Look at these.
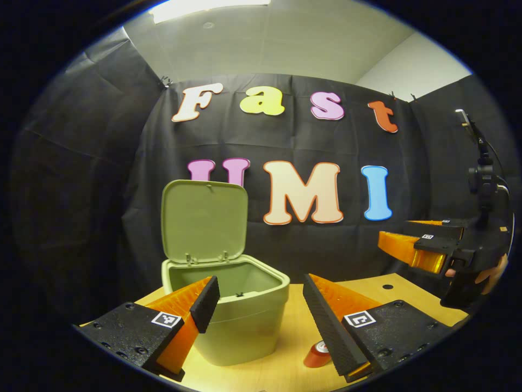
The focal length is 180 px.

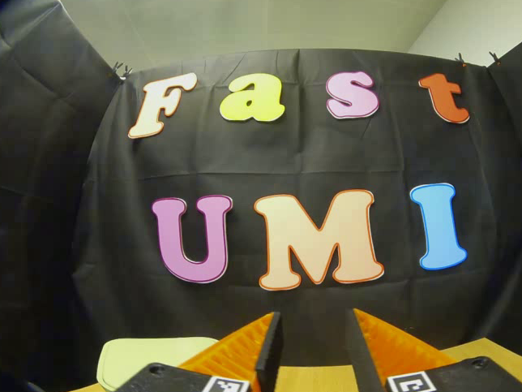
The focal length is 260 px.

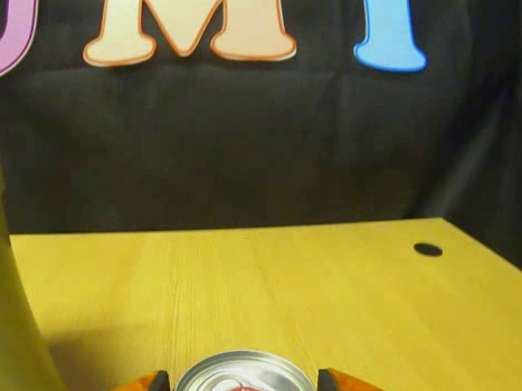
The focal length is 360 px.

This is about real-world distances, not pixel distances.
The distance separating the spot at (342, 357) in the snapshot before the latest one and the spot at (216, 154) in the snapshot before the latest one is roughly 0.812m.
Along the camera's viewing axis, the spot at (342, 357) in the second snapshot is 0.608m out.
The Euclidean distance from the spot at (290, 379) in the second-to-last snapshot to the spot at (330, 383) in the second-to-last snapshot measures 0.114m.
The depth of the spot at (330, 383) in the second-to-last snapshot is 0.509m.
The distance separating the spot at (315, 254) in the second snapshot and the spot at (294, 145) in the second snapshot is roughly 0.376m.
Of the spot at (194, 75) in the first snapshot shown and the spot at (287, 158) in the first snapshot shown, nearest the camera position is the spot at (287, 158) in the first snapshot shown.
